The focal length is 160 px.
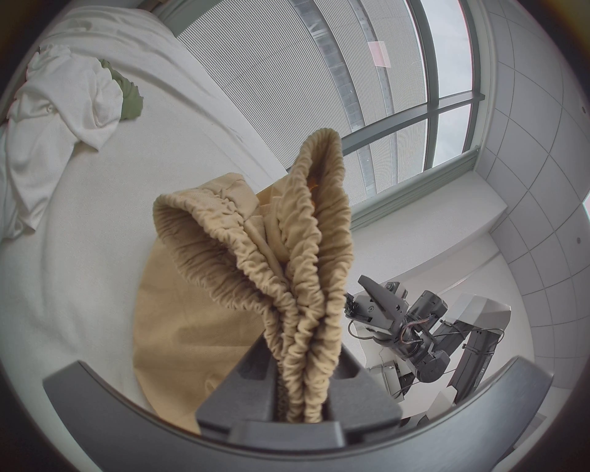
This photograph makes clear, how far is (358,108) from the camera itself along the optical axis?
101.1 centimetres

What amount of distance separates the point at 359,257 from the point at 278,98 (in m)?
1.80

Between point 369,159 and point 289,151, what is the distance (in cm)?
75.9

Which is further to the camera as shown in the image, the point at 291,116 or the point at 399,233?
the point at 399,233

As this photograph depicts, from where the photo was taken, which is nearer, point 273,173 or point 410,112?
point 273,173

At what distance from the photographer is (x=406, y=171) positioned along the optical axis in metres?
1.53

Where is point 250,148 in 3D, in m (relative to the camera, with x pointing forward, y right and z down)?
(0.606, -0.183, -0.367)

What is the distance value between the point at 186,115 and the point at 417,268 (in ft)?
7.74

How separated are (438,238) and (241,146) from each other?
221.7 cm

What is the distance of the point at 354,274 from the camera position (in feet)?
5.93

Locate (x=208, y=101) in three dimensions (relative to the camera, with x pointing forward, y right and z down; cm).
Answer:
(40.9, -30.1, -47.4)

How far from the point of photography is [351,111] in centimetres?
102.7

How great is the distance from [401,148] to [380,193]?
54.2 centimetres

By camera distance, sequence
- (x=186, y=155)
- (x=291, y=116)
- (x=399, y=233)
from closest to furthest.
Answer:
(x=186, y=155) → (x=291, y=116) → (x=399, y=233)

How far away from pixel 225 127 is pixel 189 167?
0.33 metres

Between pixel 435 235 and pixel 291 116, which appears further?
pixel 435 235

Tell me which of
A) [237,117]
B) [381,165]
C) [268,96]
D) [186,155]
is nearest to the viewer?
[186,155]

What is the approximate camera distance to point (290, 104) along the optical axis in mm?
919

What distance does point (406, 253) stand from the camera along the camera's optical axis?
1.64 m

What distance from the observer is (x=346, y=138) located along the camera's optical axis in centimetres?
121.3

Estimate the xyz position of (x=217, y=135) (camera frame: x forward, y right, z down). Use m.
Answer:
(0.384, -0.223, -0.292)

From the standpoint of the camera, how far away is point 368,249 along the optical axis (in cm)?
185.1

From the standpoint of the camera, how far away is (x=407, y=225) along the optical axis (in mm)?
1726
